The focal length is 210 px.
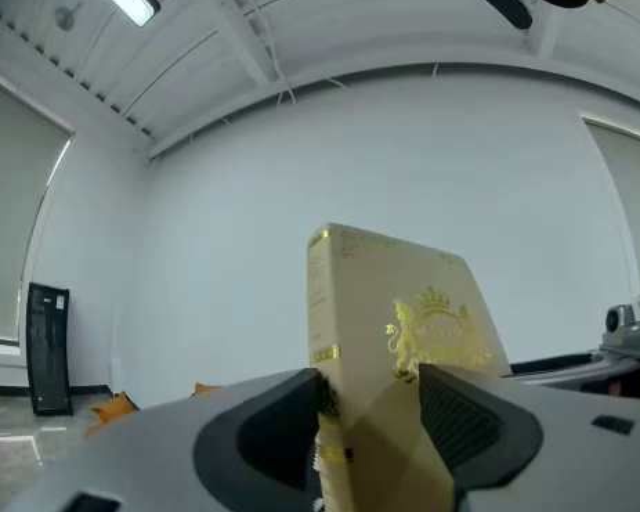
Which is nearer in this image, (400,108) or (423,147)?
(423,147)

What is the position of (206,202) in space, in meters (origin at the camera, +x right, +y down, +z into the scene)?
(-0.815, -0.375, 1.444)

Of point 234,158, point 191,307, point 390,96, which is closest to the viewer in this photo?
point 390,96

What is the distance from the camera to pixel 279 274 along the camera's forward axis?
1.007 meters

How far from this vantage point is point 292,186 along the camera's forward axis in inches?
44.67

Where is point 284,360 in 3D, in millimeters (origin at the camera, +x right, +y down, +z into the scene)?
(-172, 458, 879)

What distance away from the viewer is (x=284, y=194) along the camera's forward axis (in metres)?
1.142

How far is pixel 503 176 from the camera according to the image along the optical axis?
66.8 centimetres

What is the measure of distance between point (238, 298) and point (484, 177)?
1327 millimetres

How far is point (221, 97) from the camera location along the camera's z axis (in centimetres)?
153.7

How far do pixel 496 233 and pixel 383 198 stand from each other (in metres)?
0.512

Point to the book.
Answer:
(401, 346)

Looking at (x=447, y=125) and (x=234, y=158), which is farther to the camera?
(x=234, y=158)

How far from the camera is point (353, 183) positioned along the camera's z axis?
3.202 ft

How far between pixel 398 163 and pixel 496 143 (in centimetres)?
51.7

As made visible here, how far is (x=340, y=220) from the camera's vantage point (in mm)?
951

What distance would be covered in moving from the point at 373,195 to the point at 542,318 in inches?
34.94

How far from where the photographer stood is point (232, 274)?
1.138 metres
